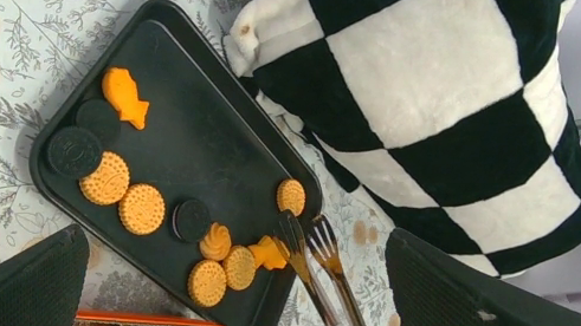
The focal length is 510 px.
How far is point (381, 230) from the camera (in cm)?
82.5
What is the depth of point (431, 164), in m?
0.59
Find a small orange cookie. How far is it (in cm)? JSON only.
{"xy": [206, 282], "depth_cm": 53.2}
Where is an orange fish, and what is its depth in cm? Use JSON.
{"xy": [118, 82], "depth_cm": 46.7}
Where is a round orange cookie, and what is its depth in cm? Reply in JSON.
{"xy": [143, 206], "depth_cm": 48.3}
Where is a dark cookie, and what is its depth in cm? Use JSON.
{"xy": [73, 145], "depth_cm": 42.7}
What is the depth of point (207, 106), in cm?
56.6
